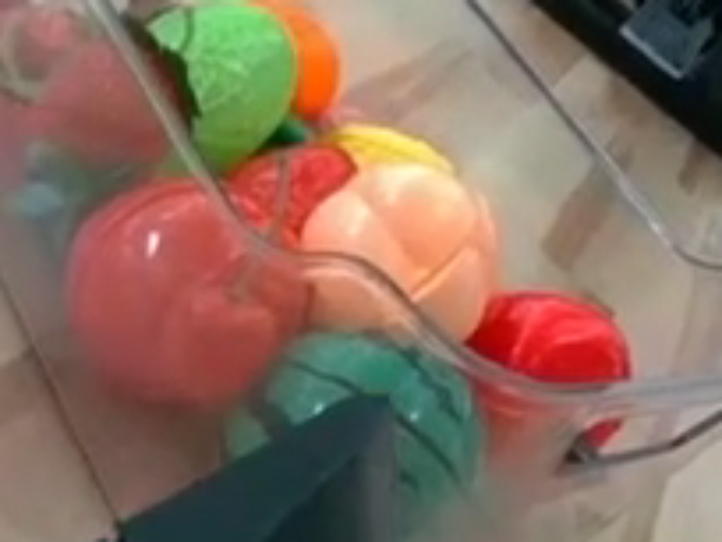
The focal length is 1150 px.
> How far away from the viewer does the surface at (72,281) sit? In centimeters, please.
27.1 cm.
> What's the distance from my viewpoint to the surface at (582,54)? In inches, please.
Maybe 24.5 in.
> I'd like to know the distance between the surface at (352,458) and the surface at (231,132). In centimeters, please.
Somewhere around 23.3 cm.
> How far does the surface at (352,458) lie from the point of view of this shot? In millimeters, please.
Depth: 93 mm.
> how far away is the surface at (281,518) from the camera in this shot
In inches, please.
That's 3.2 in.
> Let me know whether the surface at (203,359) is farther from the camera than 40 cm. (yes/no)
no
